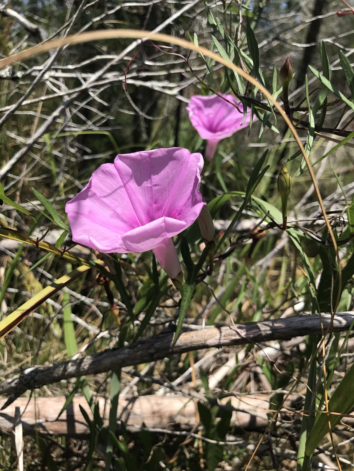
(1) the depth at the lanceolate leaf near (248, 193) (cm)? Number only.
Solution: 21.7
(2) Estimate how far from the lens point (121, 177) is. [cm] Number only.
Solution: 23.0
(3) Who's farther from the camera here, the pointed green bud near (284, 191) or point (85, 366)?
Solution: point (85, 366)
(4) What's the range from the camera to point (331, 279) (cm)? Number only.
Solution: 24.4
